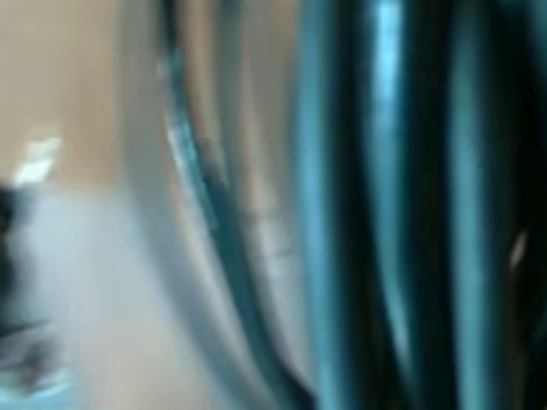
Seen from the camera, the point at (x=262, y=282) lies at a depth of 53 centimeters.
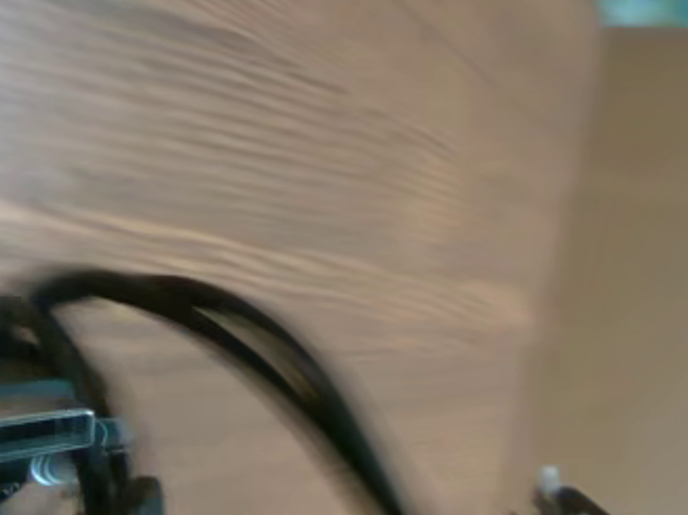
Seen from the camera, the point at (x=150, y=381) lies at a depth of 40 centimeters.
